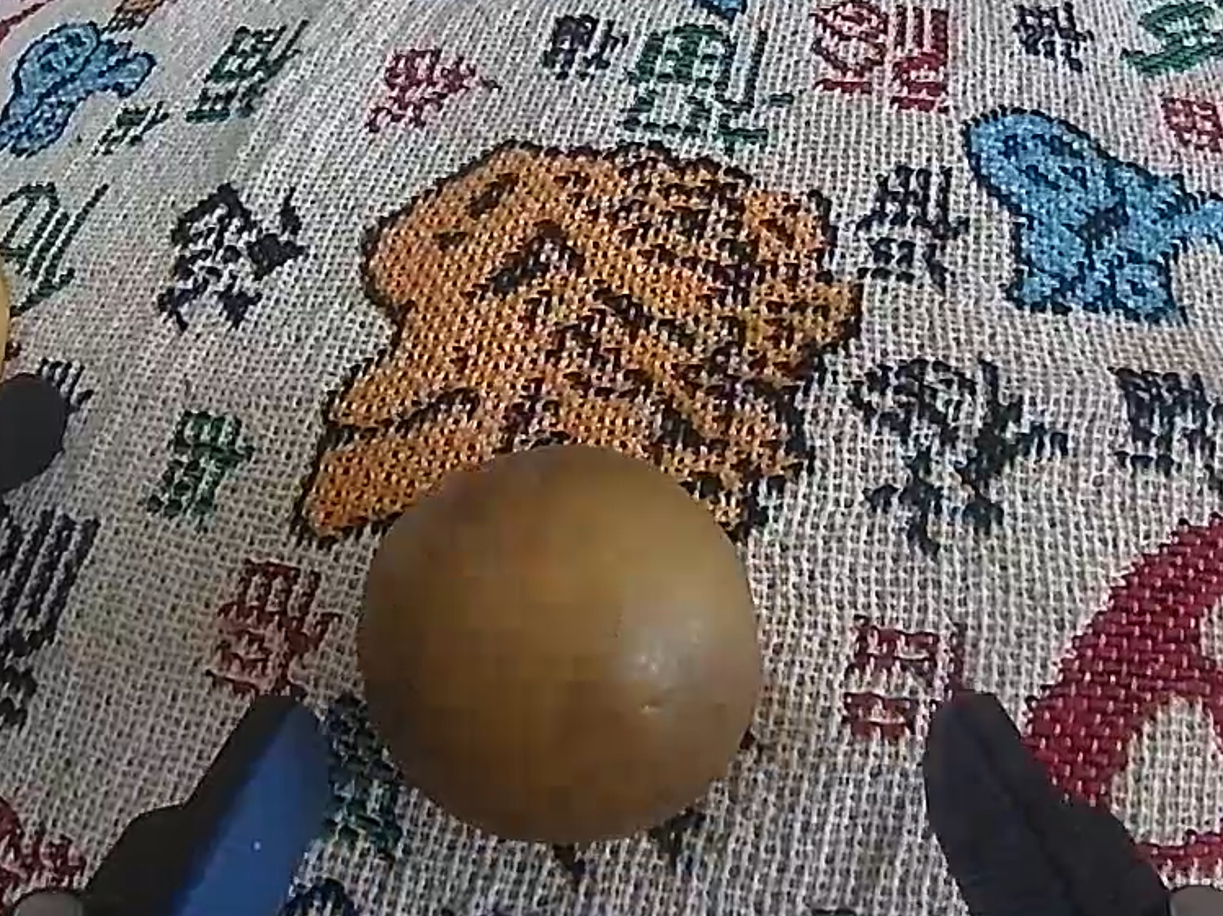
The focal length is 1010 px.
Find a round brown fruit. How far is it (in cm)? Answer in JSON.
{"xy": [559, 640], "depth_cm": 10.4}
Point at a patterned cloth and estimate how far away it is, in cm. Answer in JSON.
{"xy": [931, 142], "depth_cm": 18.3}
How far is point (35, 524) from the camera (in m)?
0.162
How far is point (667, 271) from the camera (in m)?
0.175
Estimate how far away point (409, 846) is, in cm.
12.9
